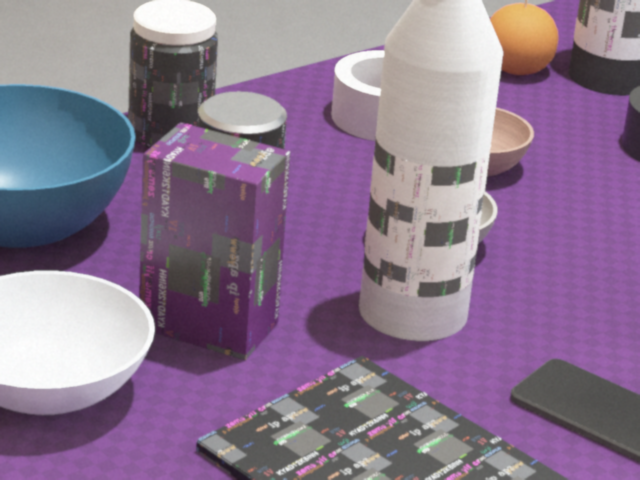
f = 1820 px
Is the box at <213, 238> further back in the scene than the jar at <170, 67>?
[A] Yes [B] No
B
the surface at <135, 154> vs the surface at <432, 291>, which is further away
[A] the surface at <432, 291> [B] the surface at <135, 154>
B
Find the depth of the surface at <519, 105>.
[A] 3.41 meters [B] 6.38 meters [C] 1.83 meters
C
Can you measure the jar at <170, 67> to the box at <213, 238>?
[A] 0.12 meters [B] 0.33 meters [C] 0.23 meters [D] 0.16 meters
B
